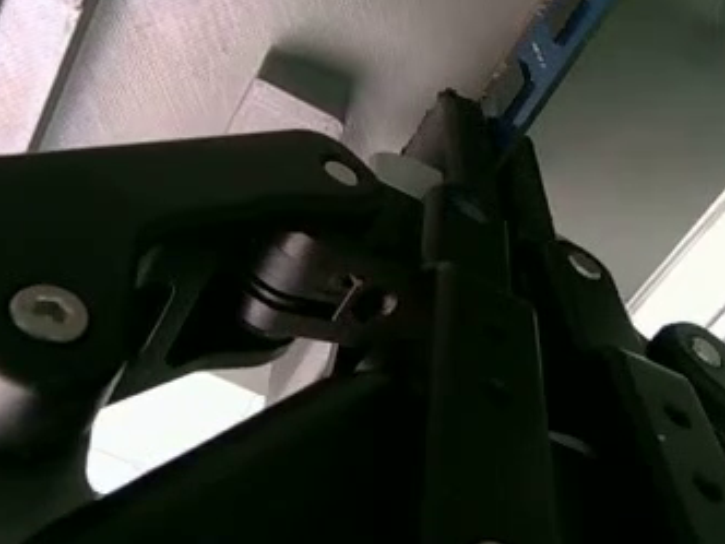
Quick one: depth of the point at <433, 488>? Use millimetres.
Depth: 72 millimetres.

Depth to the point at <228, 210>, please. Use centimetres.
Roughly 10 centimetres from the viewpoint.

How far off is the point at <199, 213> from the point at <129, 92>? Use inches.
Just about 3 inches.

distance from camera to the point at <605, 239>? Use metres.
0.17 metres from the camera.

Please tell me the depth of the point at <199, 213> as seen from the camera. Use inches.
Depth: 4 inches.

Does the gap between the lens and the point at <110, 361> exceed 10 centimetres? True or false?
False.

